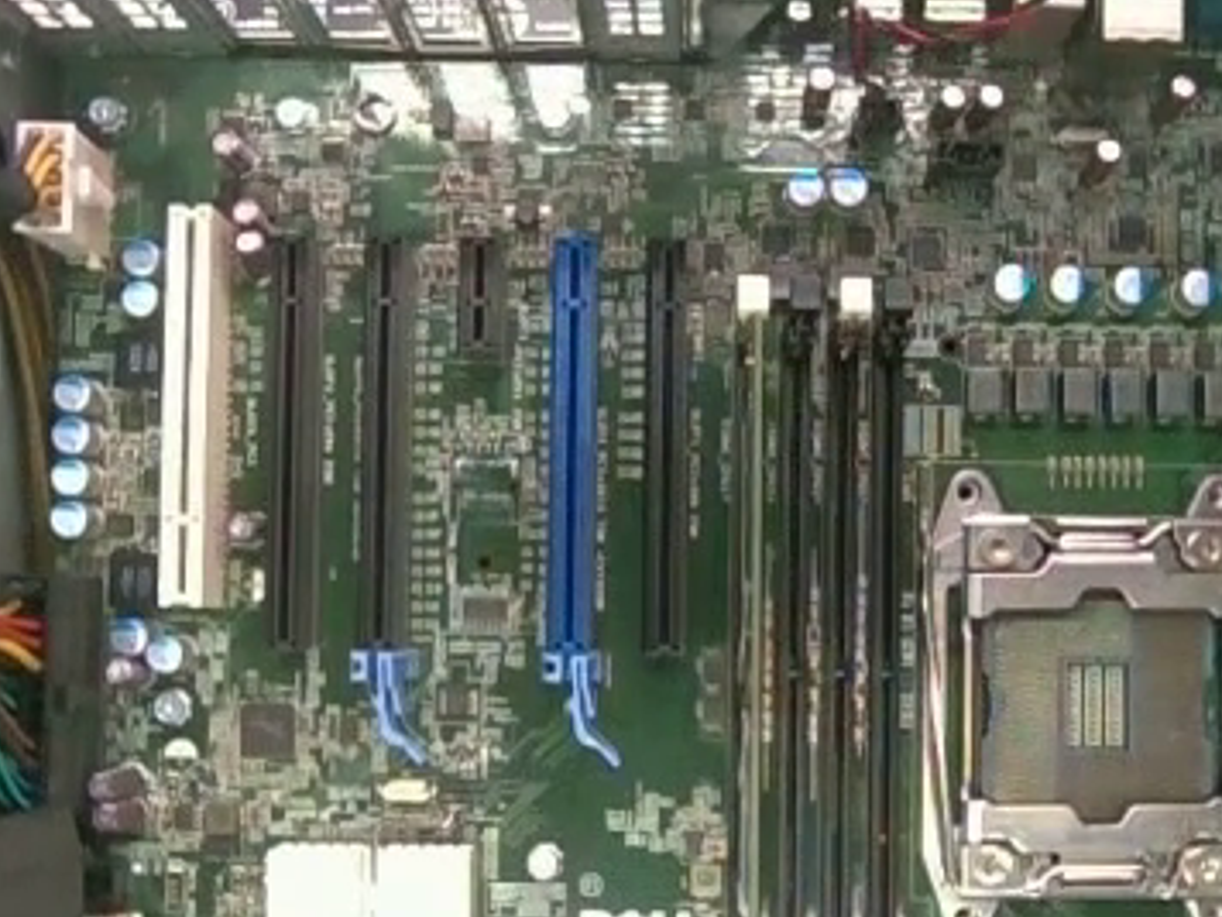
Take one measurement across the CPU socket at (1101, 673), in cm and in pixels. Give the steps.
True span ≈ 8.3 cm
Edges: (1101, 520), (1101, 898)
Span in the image = 898 - 520 = 378 px
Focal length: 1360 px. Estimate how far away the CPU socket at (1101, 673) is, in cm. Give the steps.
Distance from the camera = focal length × true span / span in the image = 1360 × 8.3 / 378 = 29.9 cm
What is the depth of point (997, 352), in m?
0.302
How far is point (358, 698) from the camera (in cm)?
29.9
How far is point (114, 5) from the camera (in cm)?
27.7
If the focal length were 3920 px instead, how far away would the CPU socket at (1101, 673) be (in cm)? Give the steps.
Distance from the camera = focal length × true span / span in the image = 3920 × 8.3 / 378 = 86.1 cm
